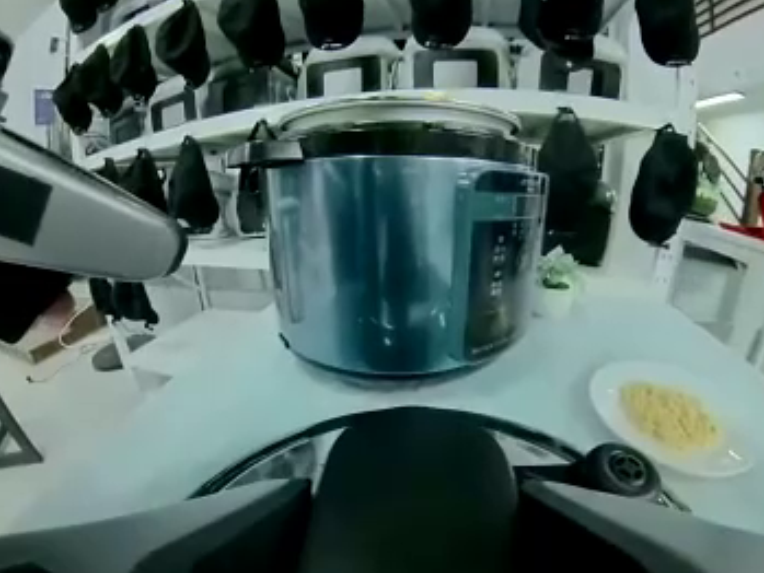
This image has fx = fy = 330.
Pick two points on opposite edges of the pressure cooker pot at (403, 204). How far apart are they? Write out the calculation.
Actual span: about 19.7 cm
Edge pixels: (364, 98), (449, 369)
Span in the image = sqrt((449 - 364)^2 + (369 - 98)^2) = 284 px
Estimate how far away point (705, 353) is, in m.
0.32
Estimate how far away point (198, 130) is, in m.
0.77
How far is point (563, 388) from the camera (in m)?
0.28
